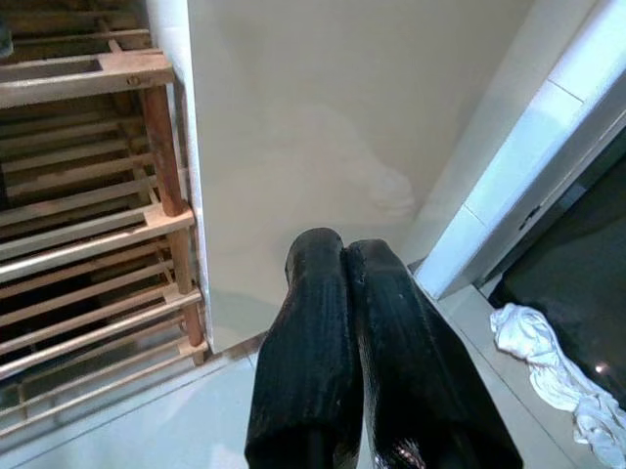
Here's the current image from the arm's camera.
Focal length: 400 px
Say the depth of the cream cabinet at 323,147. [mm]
469 mm
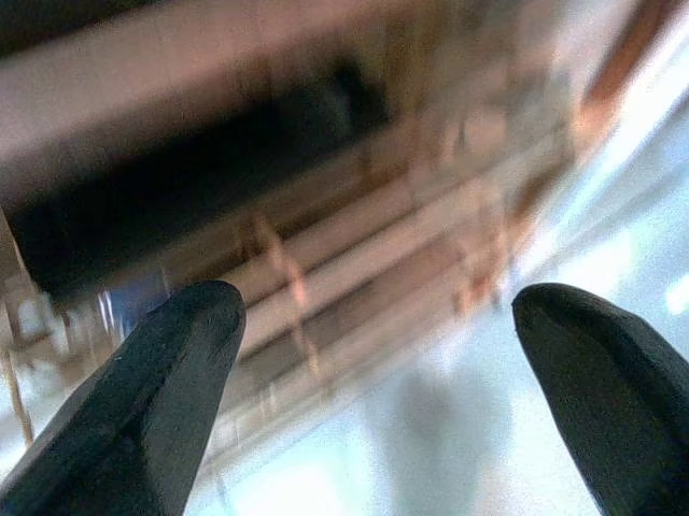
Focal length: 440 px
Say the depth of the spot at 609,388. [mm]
71 mm
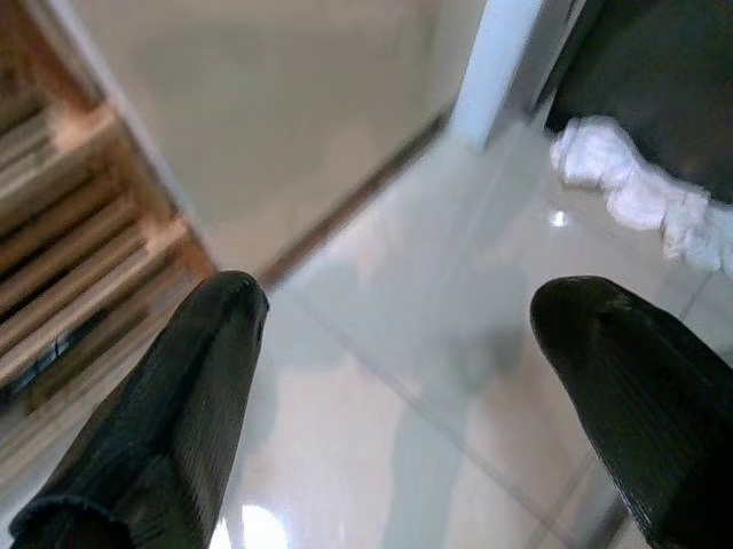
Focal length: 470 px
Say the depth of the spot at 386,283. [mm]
877 mm
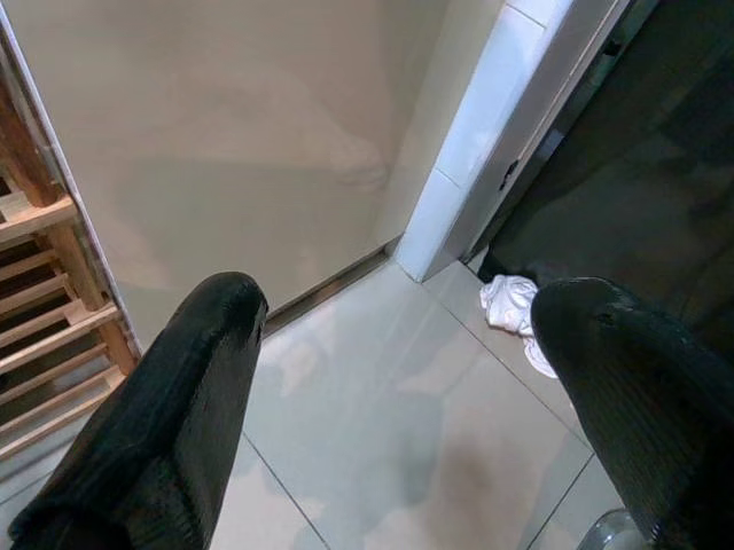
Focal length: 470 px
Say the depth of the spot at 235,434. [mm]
86 mm
